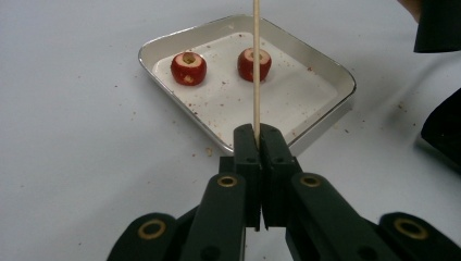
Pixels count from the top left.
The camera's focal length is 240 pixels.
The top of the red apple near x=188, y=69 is 2.1 cm above the work surface.
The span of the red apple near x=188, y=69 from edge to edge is 2.8 cm.
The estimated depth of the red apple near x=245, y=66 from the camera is 20.2 cm.
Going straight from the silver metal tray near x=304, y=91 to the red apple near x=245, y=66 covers 6.0 cm.
